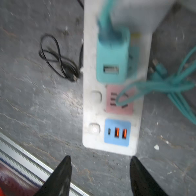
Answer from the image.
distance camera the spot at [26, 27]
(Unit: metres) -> Roughly 0.181 m from the viewpoint.
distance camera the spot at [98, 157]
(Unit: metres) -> Roughly 0.197 m from the viewpoint.
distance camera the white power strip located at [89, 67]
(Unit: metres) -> Roughly 0.137 m from the viewpoint.
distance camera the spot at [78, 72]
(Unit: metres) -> Roughly 0.174 m from the viewpoint.
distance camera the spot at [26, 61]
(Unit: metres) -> Roughly 0.193 m from the viewpoint.
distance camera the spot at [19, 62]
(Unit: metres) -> Roughly 0.197 m from the viewpoint.
